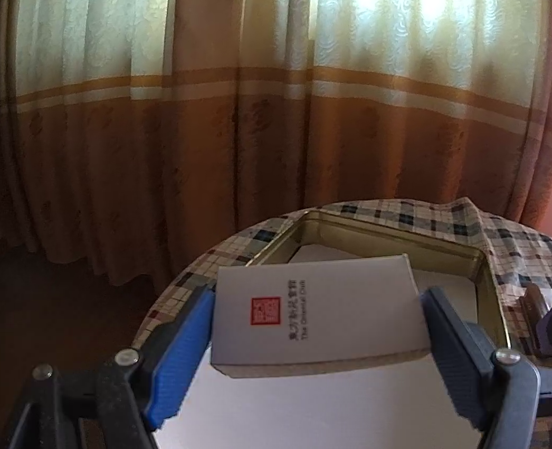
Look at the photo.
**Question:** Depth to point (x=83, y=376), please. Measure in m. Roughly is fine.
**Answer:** Point (x=83, y=376) sits about 0.07 meters away.

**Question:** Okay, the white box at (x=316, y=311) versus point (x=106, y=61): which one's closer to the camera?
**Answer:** The nearer one is the white box at (x=316, y=311).

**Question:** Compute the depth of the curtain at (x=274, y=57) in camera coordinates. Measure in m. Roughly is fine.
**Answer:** Depth: 0.66 meters.

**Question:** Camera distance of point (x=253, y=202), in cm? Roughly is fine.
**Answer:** 82 centimeters, roughly.

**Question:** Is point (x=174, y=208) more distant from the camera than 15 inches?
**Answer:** Yes

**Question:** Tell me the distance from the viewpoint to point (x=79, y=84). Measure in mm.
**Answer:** Roughly 804 millimeters from the viewpoint.

